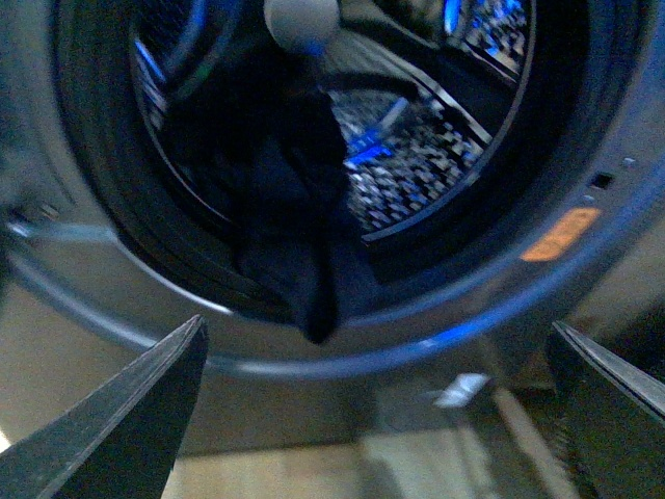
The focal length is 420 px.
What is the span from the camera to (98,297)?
1.094ft

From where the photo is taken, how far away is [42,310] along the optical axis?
1.101 feet

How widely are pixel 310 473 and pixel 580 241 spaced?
46.5 cm

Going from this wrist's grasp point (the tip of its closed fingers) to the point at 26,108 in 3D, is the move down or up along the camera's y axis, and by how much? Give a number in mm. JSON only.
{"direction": "up", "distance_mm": 101}

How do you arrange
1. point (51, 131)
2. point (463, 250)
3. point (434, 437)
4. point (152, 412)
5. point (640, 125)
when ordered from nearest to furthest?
point (152, 412) → point (51, 131) → point (640, 125) → point (463, 250) → point (434, 437)

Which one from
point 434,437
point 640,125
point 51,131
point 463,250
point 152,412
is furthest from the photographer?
point 434,437

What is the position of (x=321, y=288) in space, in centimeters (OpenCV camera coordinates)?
(-1.0, 3.0, 38.6)

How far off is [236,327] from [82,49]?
248mm

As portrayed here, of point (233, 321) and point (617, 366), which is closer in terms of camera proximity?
point (617, 366)

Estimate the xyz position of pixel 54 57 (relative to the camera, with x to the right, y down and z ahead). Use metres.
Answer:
(-0.153, -0.109, 0.227)

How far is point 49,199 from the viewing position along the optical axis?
0.27 meters

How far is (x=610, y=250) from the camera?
1.405ft

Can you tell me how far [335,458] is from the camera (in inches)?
24.03

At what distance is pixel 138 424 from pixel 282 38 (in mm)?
710

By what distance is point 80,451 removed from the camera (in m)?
0.06

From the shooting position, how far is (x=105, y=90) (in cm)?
26.5

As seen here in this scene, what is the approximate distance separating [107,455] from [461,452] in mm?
690

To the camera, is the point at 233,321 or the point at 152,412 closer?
the point at 152,412

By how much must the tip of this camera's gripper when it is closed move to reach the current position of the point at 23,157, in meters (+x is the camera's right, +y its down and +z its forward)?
(-0.196, -0.077, 0.145)

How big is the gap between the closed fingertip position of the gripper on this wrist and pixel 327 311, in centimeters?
27.3

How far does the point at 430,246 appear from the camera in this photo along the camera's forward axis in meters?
0.47

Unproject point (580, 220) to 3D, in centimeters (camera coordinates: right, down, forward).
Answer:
(22.8, -3.2, 37.8)

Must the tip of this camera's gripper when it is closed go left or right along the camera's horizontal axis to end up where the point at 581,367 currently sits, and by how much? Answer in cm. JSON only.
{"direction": "right", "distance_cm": 4.2}

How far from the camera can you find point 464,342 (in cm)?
48.3

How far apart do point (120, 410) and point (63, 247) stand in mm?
280

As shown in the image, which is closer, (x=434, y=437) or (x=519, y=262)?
(x=519, y=262)

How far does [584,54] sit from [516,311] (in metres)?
0.26
